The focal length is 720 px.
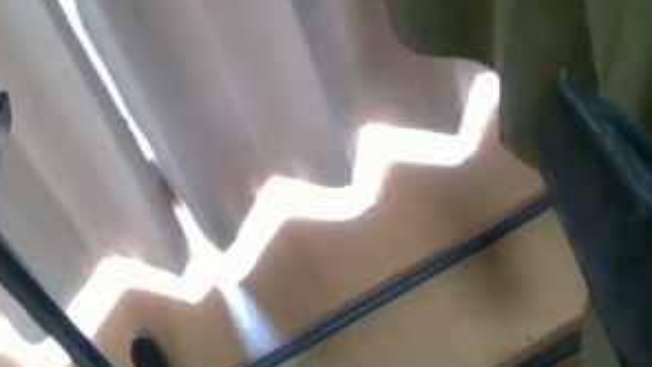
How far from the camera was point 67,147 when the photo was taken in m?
0.675

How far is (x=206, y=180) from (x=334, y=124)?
16.0 centimetres

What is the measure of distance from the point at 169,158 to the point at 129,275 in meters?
0.198

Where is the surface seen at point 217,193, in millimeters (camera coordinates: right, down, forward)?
(-128, 11, 829)

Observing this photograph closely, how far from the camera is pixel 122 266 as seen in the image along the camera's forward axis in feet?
2.777

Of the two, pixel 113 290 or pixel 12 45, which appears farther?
pixel 113 290

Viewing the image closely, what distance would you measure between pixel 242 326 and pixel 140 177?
10.29 inches

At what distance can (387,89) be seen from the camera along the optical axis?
0.870 m

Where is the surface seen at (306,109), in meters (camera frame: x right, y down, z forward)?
(-0.025, -0.082, 0.793)

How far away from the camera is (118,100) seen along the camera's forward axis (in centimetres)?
66.7

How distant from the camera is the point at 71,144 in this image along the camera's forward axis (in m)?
0.675

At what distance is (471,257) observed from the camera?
0.920 m

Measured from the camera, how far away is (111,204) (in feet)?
2.480

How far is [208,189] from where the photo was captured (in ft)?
2.677

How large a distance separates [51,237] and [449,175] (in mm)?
519

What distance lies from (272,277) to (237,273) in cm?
4.6

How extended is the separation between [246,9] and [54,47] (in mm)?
181

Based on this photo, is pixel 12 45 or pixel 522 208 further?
pixel 522 208

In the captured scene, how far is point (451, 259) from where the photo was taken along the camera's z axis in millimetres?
921

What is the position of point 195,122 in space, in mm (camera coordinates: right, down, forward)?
(-138, -64, 741)

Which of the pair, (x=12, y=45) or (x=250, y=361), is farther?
(x=250, y=361)
